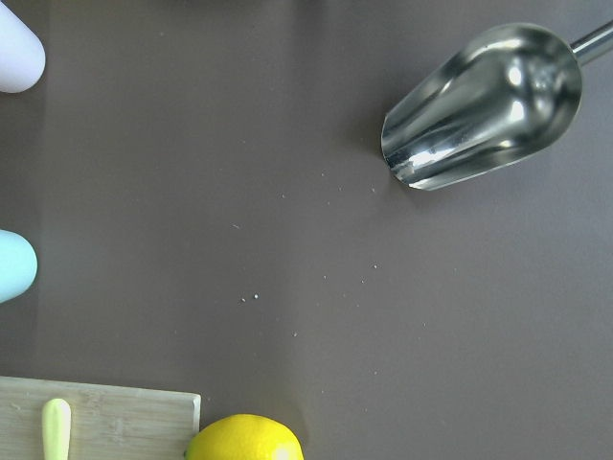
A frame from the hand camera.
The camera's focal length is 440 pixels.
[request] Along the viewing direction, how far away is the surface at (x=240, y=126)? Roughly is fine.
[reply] approximately 37cm
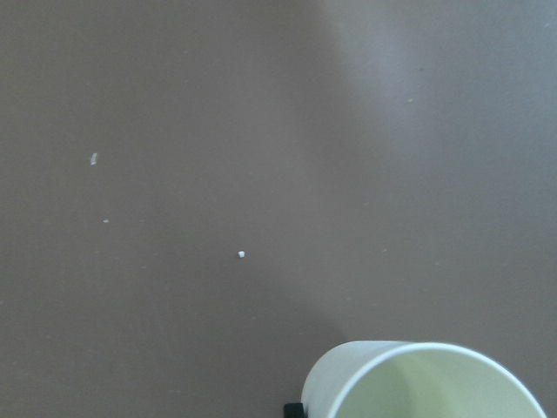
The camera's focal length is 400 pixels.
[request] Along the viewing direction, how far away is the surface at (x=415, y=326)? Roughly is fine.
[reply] approximately 23cm
